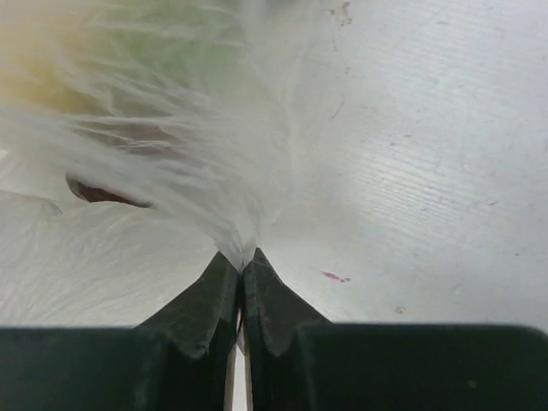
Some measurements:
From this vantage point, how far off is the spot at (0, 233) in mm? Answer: 322 mm
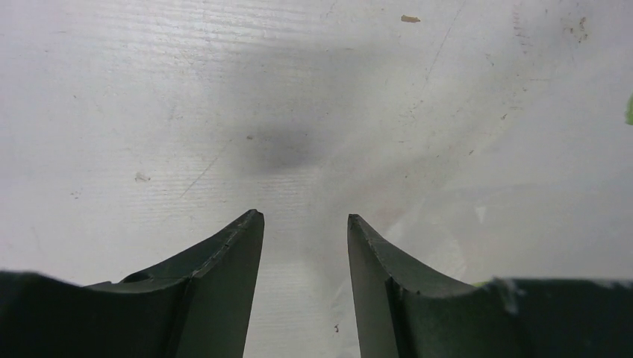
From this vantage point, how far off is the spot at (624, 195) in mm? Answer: 277 mm
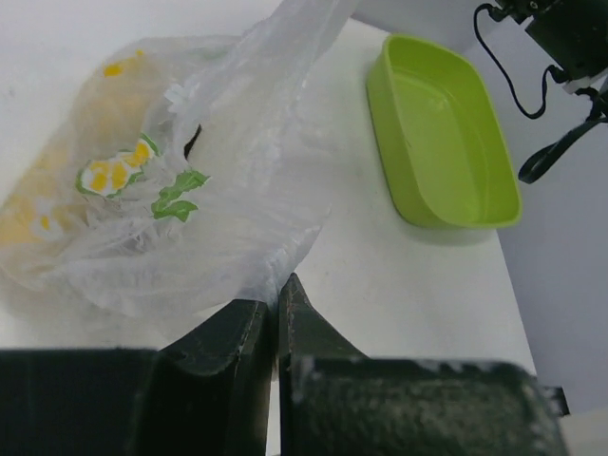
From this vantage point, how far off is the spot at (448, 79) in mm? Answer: 842 mm
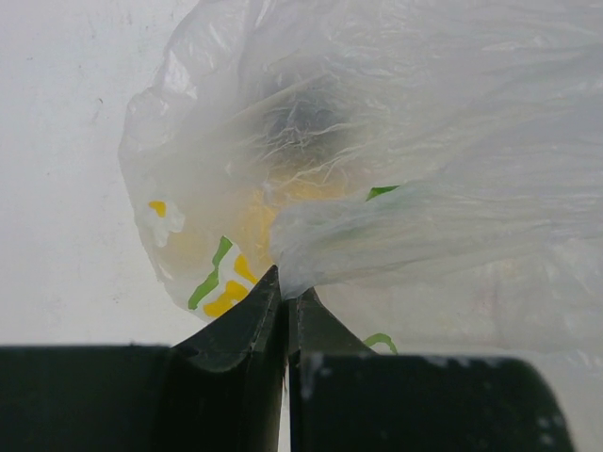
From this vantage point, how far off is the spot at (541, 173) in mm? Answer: 296 mm
